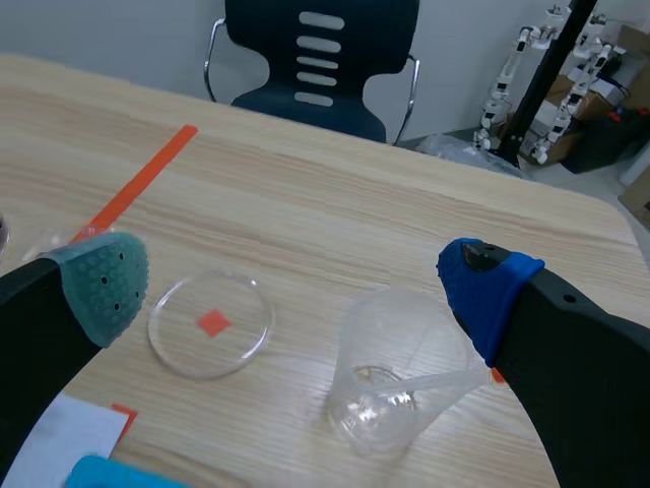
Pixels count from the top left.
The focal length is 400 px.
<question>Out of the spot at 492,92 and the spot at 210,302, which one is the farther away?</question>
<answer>the spot at 492,92</answer>
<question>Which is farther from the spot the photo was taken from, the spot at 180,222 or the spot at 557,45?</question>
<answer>the spot at 557,45</answer>
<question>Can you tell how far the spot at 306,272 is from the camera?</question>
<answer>35.7 cm</answer>
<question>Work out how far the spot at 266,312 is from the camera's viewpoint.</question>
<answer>32.4 cm</answer>
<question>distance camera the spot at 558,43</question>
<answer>135.9 cm</answer>
